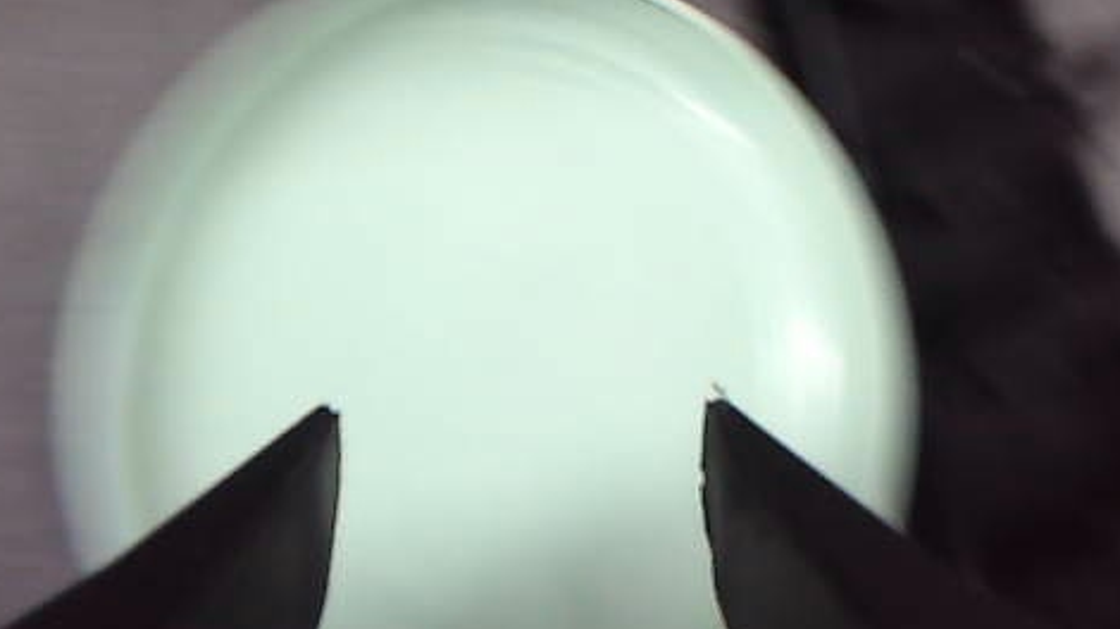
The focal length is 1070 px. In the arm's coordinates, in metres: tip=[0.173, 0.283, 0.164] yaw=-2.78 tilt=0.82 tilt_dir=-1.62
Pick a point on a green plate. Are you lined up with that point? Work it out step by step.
Green plate: pixel (487, 203)
Going straight down, the gripper lands at: (266, 517)
Offset right in the picture ≈ 0.049 m
Offset up in the picture ≈ 0.081 m
Picture right, in the arm's axes = (cos(yaw), sin(yaw)) = (cos(-2.78), sin(-2.78)) = (-0.935, -0.354)
Picture up, in the arm's axes = (-sin(yaw), cos(yaw)) = (0.354, -0.935)
Move = offset right × picture right + offset up × picture up = 0.049 × (-0.935, -0.354) + 0.081 × (0.354, -0.935) = (-0.017, -0.093) m
Target = tip + move = (0.173, 0.283) + (-0.017, -0.093) = (0.156, 0.190) m
Distance to move = √((-0.017)² + (-0.093)²) = 0.095 m
Lined up (within 0.02 m)? 0.095 ≥ 0.02, so no
